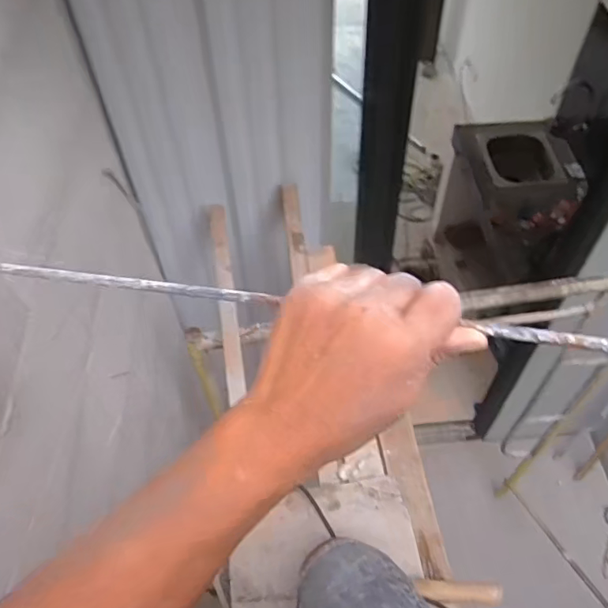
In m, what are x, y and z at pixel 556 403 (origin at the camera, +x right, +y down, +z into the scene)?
(0.936, 0.369, 1.822)

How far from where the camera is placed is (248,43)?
1.21 m

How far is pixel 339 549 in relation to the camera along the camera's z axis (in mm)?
679

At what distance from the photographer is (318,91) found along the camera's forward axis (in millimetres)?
1287

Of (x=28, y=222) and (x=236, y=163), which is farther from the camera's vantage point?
(x=236, y=163)

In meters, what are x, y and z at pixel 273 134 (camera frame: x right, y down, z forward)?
(-0.065, -0.386, 1.345)

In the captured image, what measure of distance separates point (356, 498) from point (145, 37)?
1.02 meters

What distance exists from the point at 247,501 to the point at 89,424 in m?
0.81

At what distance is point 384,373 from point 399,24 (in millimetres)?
1227

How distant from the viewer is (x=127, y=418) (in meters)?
1.17

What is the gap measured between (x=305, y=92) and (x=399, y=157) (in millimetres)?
366

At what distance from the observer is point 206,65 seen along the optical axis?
1249 millimetres

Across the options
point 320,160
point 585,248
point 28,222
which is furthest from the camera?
point 585,248

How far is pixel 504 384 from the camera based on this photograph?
8.084 feet

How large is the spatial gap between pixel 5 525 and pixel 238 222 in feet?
3.30

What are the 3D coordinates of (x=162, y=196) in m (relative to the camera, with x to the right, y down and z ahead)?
(-0.363, -0.264, 1.462)

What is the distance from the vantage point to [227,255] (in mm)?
1268

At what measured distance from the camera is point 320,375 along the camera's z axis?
0.897 ft

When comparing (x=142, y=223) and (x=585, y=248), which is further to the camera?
(x=585, y=248)

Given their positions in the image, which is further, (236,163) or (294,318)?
(236,163)

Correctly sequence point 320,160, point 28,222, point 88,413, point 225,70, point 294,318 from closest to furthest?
1. point 294,318
2. point 28,222
3. point 88,413
4. point 225,70
5. point 320,160

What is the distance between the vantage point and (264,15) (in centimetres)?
117.2

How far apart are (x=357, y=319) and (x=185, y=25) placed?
43.71 inches
